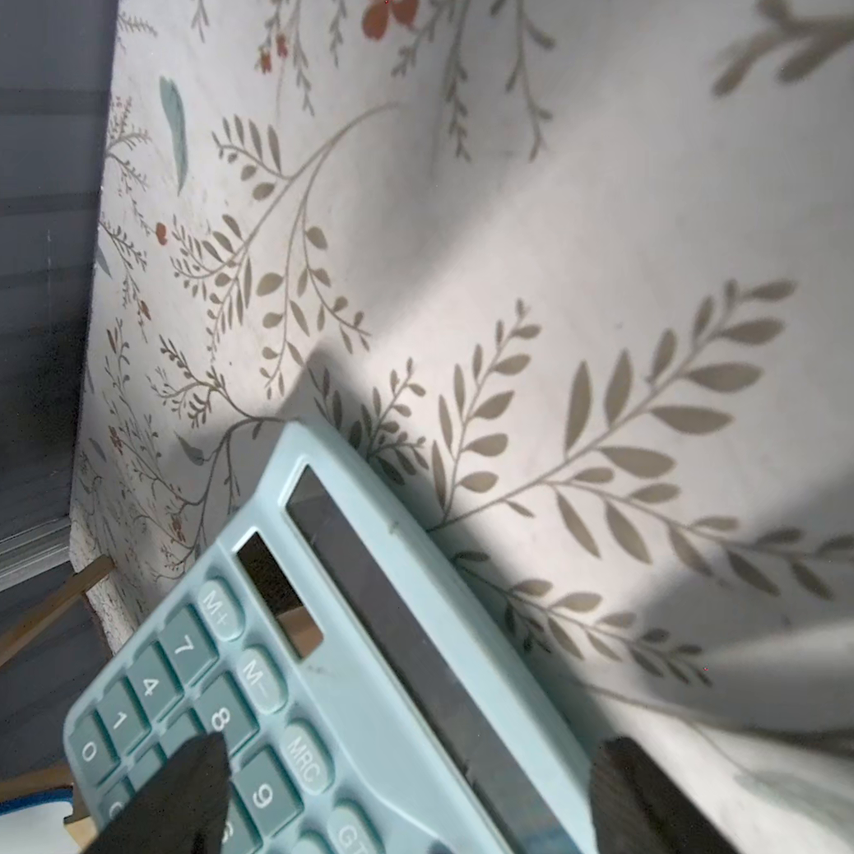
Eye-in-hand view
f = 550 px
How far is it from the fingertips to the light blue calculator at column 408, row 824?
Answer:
Around 1.9 inches to the light blue calculator at column 408, row 824.
